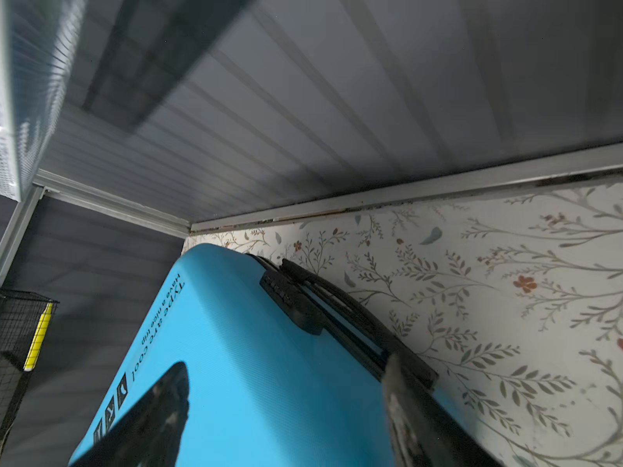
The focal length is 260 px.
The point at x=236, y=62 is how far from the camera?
approx. 0.223 m

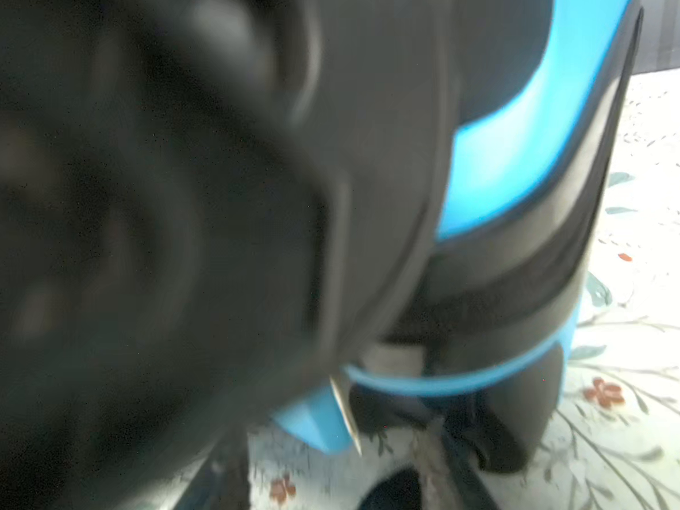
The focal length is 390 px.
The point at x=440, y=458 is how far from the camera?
approx. 0.088 m

